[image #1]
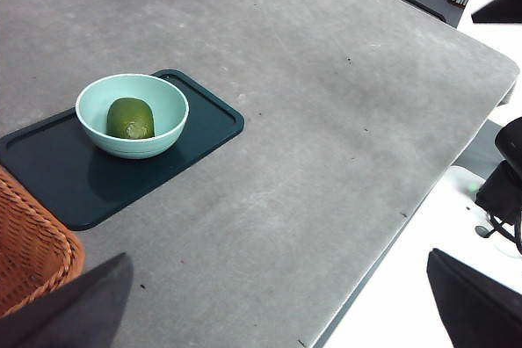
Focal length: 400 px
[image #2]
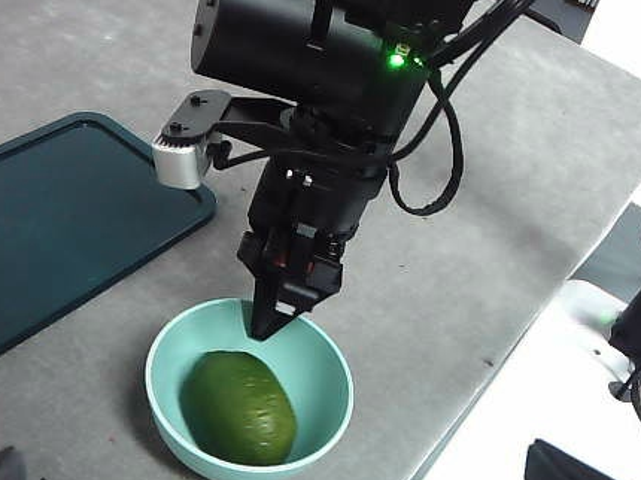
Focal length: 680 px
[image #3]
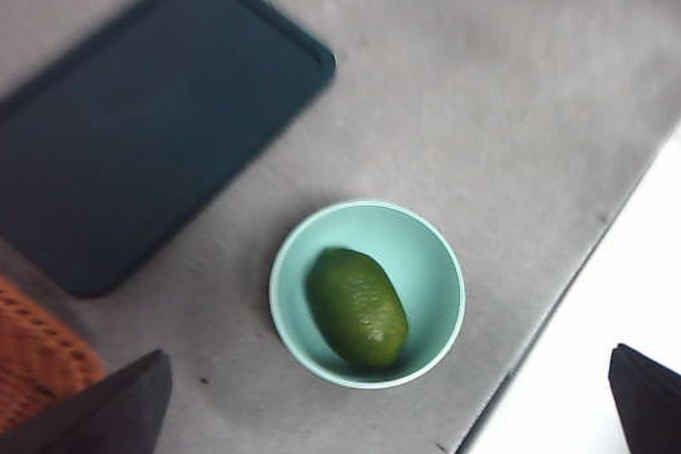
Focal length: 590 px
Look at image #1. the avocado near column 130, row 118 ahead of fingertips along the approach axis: 35.2 centimetres
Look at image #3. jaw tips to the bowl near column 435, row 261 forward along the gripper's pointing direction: 25.8 centimetres
